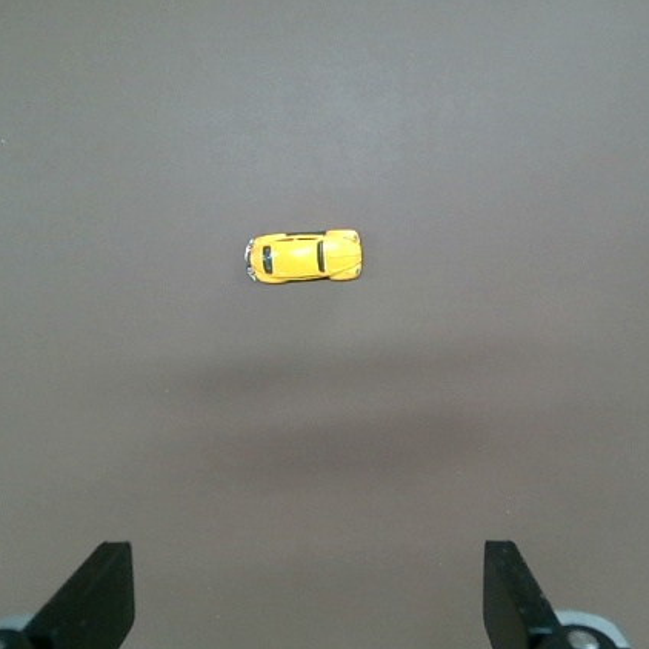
the yellow beetle car longest dimension = 11.1 centimeters
the yellow beetle car grip opening = 4.6 centimeters
